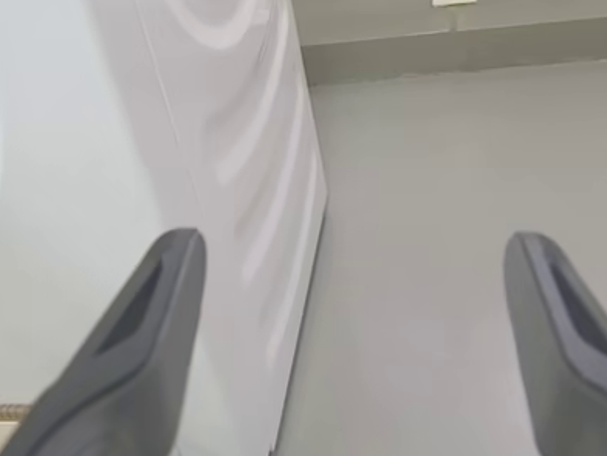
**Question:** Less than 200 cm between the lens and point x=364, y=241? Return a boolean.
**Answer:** True

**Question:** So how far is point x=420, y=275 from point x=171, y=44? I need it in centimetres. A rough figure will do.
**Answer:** That's roughly 43 cm.

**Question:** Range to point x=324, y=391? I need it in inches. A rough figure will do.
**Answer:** I'd say 28 in.

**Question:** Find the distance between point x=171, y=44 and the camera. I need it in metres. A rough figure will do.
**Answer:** 0.46 m or so.

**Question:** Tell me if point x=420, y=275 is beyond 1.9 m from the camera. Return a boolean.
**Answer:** False

